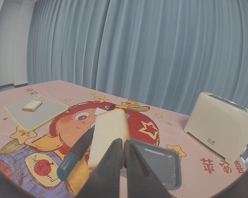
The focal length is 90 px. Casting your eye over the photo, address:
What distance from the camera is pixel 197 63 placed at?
0.727 metres

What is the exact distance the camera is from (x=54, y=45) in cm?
133.8

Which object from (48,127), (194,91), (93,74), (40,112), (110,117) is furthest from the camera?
(93,74)

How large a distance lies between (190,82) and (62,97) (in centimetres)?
104.7

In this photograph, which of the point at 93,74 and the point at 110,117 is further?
the point at 93,74

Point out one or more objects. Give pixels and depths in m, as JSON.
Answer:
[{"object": "slice", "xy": [109, 134], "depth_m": 0.104}]

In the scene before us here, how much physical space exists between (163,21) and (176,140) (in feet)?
3.357

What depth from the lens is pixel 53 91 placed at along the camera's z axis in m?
0.483

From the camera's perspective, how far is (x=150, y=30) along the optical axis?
80.1 cm

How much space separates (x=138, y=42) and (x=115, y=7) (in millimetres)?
553

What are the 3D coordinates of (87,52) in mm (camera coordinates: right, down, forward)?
(-484, -604, 1110)

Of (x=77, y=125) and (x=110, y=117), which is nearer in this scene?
(x=110, y=117)

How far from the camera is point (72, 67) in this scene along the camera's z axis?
1.324 meters

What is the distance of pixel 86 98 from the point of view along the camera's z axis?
48.2 centimetres

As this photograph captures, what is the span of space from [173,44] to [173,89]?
0.444 metres

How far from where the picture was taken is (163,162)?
0.632 ft

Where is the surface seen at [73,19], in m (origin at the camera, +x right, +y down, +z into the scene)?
(-0.772, -1.201, 1.035)

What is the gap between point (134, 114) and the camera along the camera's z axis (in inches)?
15.97
